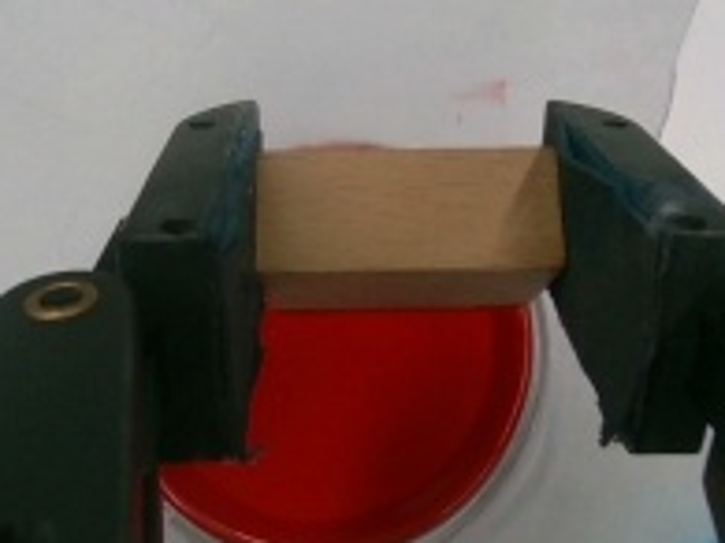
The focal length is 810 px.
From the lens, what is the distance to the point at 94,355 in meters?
0.07

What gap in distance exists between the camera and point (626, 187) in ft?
0.26

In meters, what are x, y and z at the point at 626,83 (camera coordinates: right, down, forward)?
(0.056, -0.040, 0.170)

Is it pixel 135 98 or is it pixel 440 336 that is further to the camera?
pixel 135 98

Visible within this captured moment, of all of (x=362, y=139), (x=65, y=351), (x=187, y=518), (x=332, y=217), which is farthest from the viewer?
(x=362, y=139)

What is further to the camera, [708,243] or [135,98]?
[135,98]

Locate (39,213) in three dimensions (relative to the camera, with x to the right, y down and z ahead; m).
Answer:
(-0.071, -0.013, 0.176)

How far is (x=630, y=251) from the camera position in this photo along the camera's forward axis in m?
0.08

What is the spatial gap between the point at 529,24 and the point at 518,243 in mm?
103

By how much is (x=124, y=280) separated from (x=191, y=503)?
7.6cm

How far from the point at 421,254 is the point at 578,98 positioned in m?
0.10

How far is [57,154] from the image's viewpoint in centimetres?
18.1

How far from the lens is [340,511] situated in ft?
0.45

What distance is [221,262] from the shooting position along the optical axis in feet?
0.24

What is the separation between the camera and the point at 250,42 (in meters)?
0.18

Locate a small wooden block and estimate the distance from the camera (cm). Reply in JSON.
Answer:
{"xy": [403, 228], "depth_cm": 9.0}

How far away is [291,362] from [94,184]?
6.7cm

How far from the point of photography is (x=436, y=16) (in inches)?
7.11
